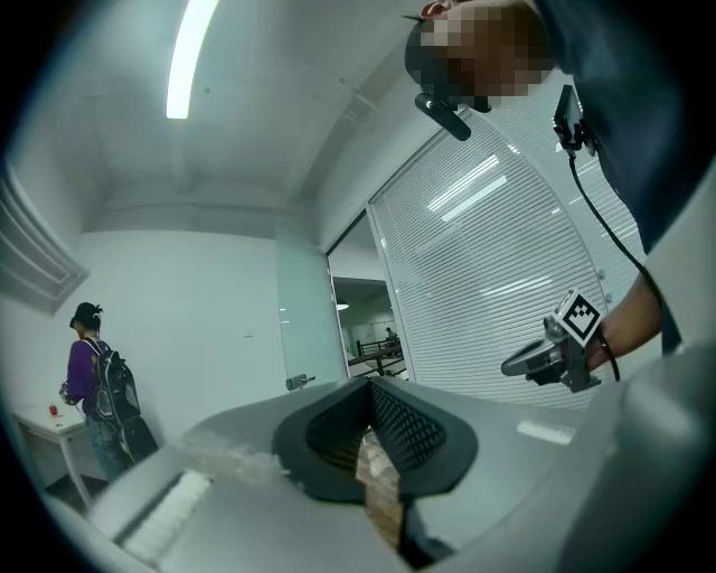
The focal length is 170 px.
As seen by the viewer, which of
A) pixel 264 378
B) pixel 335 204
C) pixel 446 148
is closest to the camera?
pixel 446 148

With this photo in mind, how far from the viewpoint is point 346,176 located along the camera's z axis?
1.559 meters

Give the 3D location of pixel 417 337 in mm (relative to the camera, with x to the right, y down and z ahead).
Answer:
(365, 312, 1029)

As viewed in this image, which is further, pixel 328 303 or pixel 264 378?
pixel 328 303

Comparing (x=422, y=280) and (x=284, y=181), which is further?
(x=284, y=181)

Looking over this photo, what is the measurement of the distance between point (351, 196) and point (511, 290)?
1.458 metres

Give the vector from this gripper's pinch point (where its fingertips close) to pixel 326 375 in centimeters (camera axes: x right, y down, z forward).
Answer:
(-31.7, 71.8, 127.9)

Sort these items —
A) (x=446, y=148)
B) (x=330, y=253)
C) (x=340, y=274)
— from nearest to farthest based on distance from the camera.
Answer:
(x=446, y=148) < (x=330, y=253) < (x=340, y=274)

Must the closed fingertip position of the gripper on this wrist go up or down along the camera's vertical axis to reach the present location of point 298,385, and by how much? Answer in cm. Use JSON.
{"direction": "down", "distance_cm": 57.1}

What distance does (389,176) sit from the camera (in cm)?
111.6

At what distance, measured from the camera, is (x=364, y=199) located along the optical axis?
1343mm

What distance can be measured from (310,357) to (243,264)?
3.694 feet

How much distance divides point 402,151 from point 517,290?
3.794 ft

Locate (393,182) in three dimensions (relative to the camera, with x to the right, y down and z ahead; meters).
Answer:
(0.248, -0.816, 1.162)

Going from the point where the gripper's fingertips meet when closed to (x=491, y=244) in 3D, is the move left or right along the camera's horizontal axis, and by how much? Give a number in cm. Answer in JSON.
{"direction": "right", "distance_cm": 63.7}

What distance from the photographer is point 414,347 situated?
1046 millimetres

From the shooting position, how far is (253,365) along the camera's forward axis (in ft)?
4.196

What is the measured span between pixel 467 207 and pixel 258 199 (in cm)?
224.7

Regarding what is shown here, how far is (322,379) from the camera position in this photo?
131.9 centimetres

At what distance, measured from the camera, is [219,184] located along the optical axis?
60.88 inches

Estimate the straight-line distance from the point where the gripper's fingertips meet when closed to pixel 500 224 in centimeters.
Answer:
94.0

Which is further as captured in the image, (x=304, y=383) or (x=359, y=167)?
(x=359, y=167)

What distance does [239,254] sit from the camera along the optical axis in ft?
4.878

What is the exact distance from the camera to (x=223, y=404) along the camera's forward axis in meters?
1.011

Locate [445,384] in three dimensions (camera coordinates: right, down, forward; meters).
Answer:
(0.505, 0.570, 0.866)

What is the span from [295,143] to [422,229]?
69.77 inches

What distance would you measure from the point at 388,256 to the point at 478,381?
3.193ft
